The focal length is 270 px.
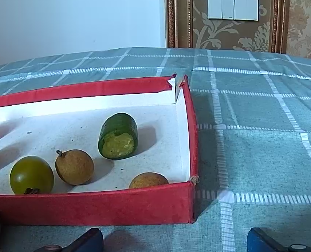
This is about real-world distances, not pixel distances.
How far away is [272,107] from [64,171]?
256 millimetres

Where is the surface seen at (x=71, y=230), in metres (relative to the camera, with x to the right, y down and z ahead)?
(-0.057, 0.068, 0.165)

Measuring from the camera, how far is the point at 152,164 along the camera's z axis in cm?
22.3

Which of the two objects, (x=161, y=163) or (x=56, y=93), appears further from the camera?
(x=56, y=93)

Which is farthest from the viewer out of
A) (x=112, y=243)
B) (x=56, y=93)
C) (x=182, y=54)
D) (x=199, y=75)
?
(x=182, y=54)

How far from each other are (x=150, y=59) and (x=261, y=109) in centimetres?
27.7

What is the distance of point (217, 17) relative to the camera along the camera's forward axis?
0.806 metres

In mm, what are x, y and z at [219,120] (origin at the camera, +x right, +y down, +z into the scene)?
(69, -7, 291)

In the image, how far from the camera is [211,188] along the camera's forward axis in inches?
7.71

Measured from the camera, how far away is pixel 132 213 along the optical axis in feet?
0.519

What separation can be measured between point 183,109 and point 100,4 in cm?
71.4

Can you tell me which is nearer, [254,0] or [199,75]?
[199,75]

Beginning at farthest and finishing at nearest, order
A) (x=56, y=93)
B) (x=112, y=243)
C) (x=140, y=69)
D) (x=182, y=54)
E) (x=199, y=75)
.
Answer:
(x=182, y=54) > (x=140, y=69) > (x=199, y=75) > (x=56, y=93) > (x=112, y=243)

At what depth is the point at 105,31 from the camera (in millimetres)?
873

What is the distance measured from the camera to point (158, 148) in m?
0.243

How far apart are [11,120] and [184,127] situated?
0.227 metres

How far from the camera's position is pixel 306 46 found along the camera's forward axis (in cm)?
93.3

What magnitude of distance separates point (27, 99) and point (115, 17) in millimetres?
626

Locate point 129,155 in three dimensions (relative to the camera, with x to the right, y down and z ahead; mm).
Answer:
(-22, 25, 233)

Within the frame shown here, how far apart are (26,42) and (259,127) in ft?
2.841

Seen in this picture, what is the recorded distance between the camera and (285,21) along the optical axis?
2.766 feet

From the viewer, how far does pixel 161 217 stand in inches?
6.33

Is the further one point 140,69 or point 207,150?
point 140,69
